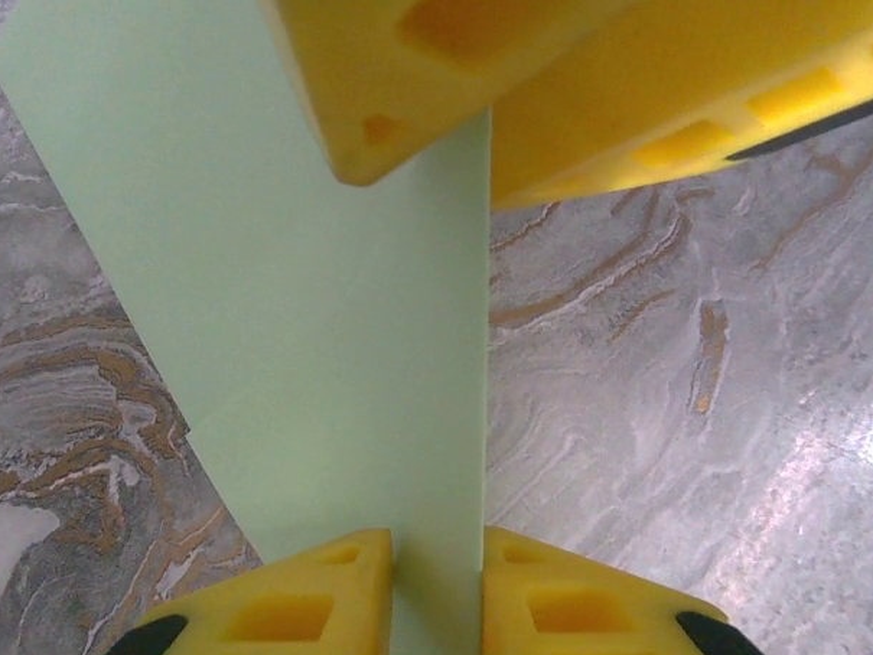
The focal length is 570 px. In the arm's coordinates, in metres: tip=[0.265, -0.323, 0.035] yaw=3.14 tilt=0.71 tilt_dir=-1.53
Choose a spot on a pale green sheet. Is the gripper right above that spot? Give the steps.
Pale green sheet: at (305, 309)
Spot straight below the gripper: (427, 560)
Gap right in the picture ≈ -0.023 m
Gap up in the picture ≈ 0.044 m
Picture right, in the arm's axes = (cos(yaw), sin(yaw)) = (cos(3.14), sin(3.14)) = (-1.000, 0.002)
Picture up, in the arm's axes = (-sin(yaw), cos(yaw)) = (-0.002, -1.000)
Move = gap right * picture right + gap up * picture up = -0.023 * (-1.000, 0.002) + 0.044 * (-0.002, -1.000) = (0.023, -0.044) m
Target = tip + move = (0.265, -0.323) + (0.023, -0.044) = (0.288, -0.367) m
Length of the move = sqrt(0.023^2 + (-0.044)^2) = 0.050 m
Lined up (within 0.02 m)? 0.050 >= 0.02, so no
